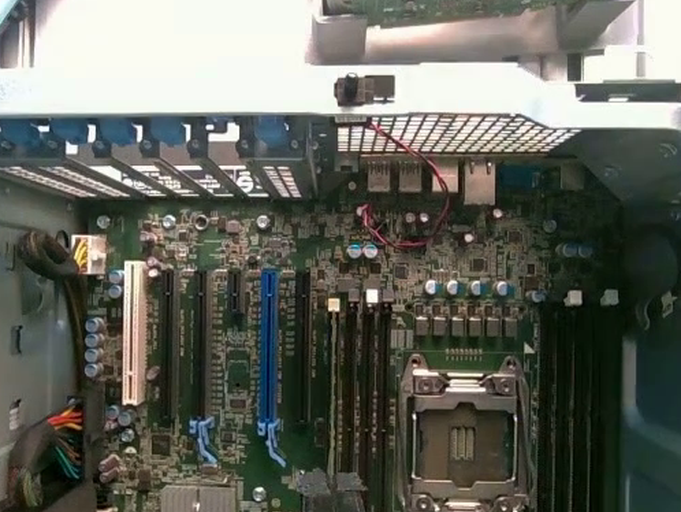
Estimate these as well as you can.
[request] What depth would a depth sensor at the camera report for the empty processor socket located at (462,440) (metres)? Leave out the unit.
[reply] 0.320
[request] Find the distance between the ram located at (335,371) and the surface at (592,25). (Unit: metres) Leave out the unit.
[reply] 0.258
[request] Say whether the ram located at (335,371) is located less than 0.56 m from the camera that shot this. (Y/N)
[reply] Y
